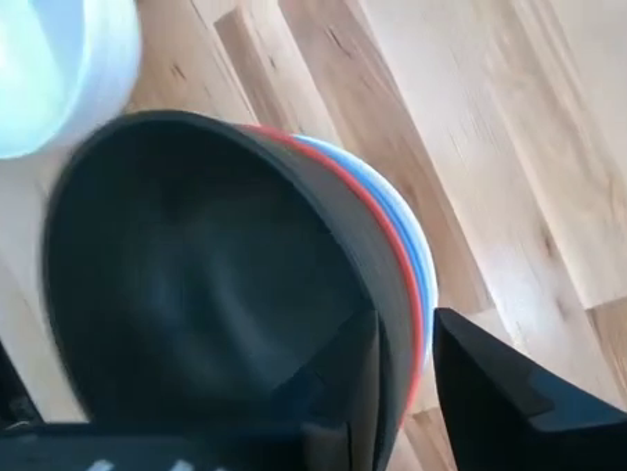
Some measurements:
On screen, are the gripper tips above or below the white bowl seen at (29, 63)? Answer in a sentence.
The gripper tips appear below the white bowl seen at (29, 63) in the camera image.

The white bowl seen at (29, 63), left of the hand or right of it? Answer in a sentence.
In this image, the white bowl seen at (29, 63) sits on the gripper's left.

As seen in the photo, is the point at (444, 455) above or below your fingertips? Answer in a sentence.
The point at (444, 455) appears below the fingertips in the photo.

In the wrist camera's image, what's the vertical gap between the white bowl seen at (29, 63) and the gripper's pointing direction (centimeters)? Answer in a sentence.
The vertical component of the white bowl seen at (29, 63)'s offset from the gripper axis, in the wrist image, is 6.8 cm up.

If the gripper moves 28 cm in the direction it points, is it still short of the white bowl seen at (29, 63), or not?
no

